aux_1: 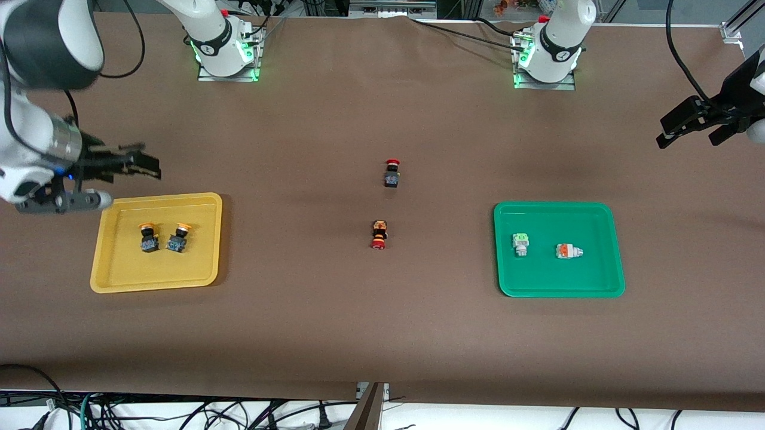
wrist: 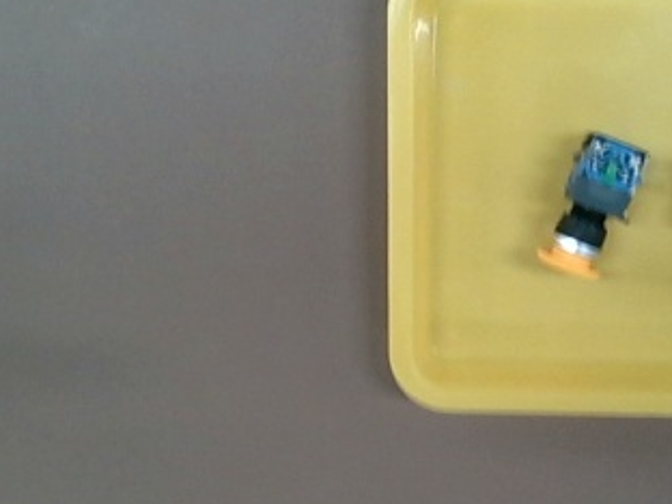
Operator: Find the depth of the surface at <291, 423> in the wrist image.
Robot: 538 millimeters
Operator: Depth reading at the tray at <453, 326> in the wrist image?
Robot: 512 millimeters
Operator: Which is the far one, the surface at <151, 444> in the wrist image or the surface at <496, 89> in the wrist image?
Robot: the surface at <151, 444> in the wrist image
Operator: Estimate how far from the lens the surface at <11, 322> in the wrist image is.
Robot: 549 millimeters
